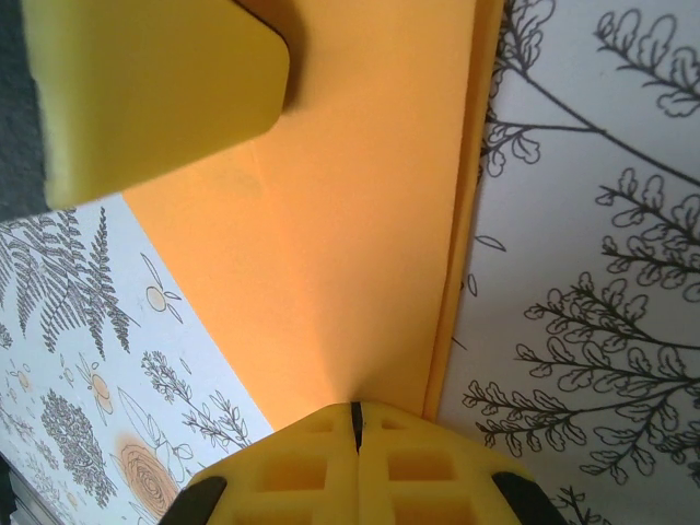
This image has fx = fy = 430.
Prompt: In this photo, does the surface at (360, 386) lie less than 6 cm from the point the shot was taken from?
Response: No

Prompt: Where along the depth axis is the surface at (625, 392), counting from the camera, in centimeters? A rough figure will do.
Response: I'd say 6 cm.

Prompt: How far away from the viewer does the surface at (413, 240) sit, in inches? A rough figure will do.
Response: 3 in.

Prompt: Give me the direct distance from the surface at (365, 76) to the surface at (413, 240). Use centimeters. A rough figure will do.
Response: roughly 3 cm

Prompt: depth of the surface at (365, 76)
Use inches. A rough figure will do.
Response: The camera is 3 in from the surface at (365, 76).

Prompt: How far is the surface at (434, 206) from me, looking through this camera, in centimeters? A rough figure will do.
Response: 7 cm, roughly.

